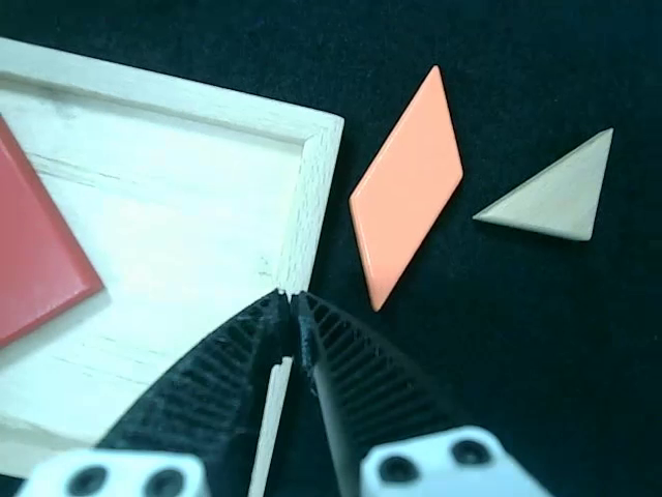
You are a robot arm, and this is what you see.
Give me the depth of point (x=141, y=384). No need to be exact. around 14 centimeters
I need the actual distance from the orange parallelogram seen at (x=407, y=186) to the tan triangle seen at (x=548, y=197), not the on-screen one. No need to be exact. around 4 centimeters
Of the two, the orange parallelogram seen at (x=407, y=186) and point (x=422, y=420), which one is farther back? the orange parallelogram seen at (x=407, y=186)
Quick one: depth of the tan triangle seen at (x=548, y=197)? No need to be exact. around 14 centimeters
Does point (x=207, y=18) fall at a range of less than 8.3 centimeters from the camera? no
Measure the straight-line distance from point (x=246, y=252) to point (x=409, y=272). No need to be exact. around 5 centimeters
Next, the distance between point (x=207, y=18) and point (x=506, y=305). No need to be exact. around 13 centimeters
Looking at this photo, what's the depth of point (x=506, y=305)? No need to be exact. around 15 centimeters
